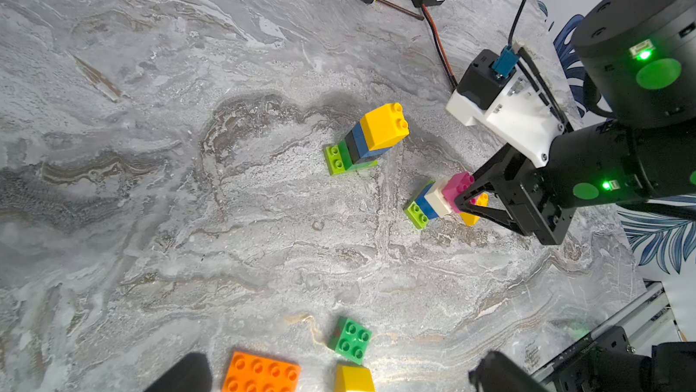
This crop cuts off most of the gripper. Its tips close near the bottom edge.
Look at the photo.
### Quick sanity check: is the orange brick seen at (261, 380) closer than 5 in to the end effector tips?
no

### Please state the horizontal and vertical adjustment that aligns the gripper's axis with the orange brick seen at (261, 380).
left by 2.9 in and down by 6.1 in

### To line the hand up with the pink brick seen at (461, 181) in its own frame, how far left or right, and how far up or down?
right by 5.2 in and down by 1.6 in

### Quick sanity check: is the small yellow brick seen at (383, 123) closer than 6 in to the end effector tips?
no

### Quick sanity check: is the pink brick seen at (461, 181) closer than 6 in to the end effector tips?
no

